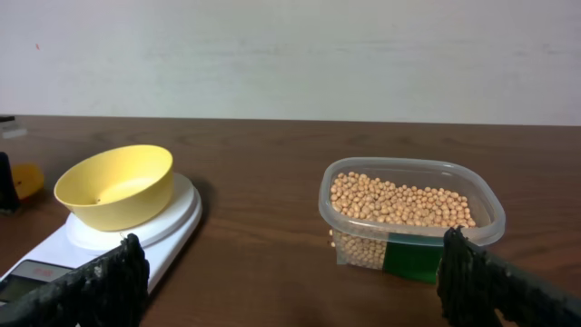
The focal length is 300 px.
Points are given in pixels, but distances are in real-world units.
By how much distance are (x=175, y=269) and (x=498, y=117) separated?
1.993 feet

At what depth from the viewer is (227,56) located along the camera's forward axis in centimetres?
58.4

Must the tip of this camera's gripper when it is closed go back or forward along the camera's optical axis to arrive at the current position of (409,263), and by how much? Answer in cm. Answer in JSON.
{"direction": "forward", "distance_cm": 16.9}

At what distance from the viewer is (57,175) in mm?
503

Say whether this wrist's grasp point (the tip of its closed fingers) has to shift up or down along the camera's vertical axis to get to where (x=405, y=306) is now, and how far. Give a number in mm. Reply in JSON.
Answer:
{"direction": "down", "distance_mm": 91}

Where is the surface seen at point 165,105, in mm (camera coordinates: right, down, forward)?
(-277, -127, 667)

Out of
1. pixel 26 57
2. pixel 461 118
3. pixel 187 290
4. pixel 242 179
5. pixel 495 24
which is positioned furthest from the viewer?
pixel 26 57

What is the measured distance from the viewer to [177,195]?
0.357 meters

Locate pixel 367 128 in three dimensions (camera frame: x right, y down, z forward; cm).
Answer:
(15.2, -6.4, 56.2)

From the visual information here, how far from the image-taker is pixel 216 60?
591 mm

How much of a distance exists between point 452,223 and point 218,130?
47.1cm

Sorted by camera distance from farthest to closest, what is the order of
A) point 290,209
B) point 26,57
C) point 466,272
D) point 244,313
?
point 26,57, point 290,209, point 244,313, point 466,272

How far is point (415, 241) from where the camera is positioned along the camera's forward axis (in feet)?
0.778

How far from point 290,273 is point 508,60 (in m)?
0.518

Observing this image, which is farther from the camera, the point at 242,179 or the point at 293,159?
the point at 293,159

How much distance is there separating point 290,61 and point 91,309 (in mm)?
554

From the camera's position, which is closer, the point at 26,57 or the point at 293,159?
the point at 293,159

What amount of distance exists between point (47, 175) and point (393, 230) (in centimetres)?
57.0

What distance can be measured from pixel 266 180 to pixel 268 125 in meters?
0.202

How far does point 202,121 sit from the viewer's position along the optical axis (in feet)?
2.175

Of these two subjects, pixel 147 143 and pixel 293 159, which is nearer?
pixel 293 159

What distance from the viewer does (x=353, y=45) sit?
1.761ft

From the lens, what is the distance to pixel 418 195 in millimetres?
296

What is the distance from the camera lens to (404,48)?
1.717 feet

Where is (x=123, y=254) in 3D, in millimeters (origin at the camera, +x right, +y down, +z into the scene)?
(-46, 26, 82)

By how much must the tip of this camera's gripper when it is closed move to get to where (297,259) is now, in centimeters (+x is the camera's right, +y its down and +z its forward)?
(1.0, 6.8, 21.5)

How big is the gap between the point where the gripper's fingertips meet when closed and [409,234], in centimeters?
17.6
